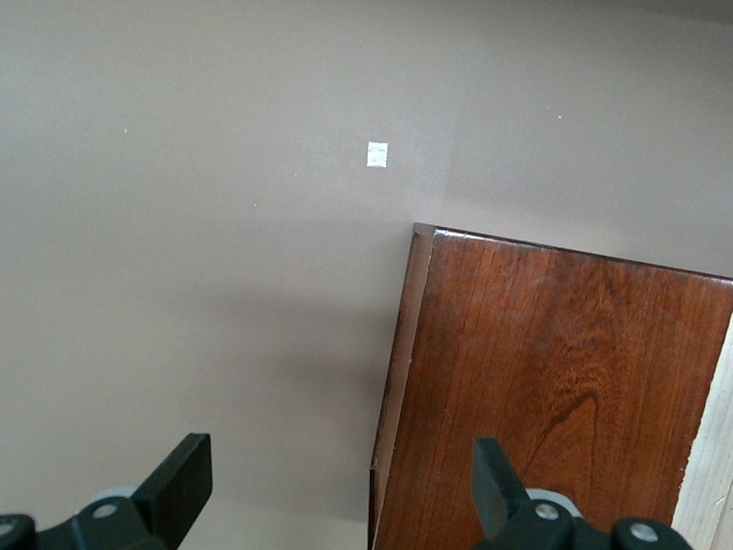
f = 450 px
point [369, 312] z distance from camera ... 58.0 cm.
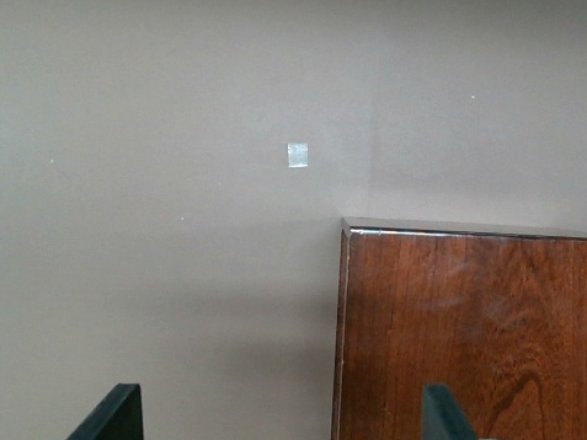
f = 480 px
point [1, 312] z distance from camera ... 63.2 cm.
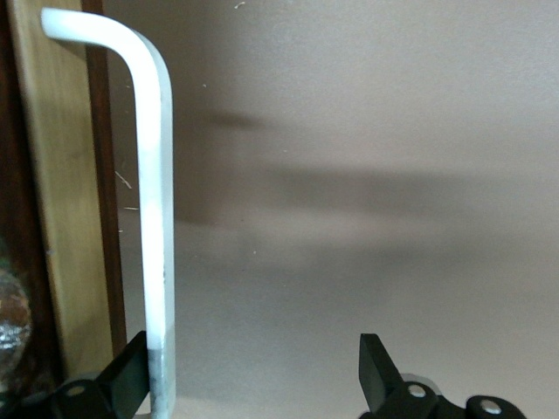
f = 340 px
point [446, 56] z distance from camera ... 21.9 cm.
